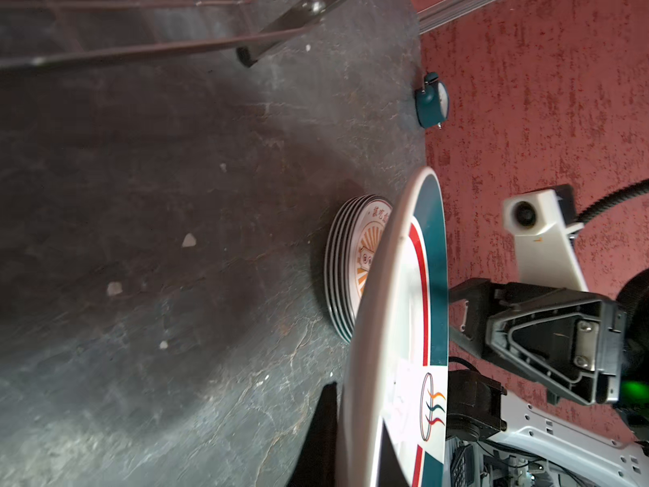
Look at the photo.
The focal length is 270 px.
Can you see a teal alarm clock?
Yes

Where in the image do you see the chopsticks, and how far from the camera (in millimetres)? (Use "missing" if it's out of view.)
missing

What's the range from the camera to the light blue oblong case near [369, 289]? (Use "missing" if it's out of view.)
missing

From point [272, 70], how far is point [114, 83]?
Roughly 136 millimeters

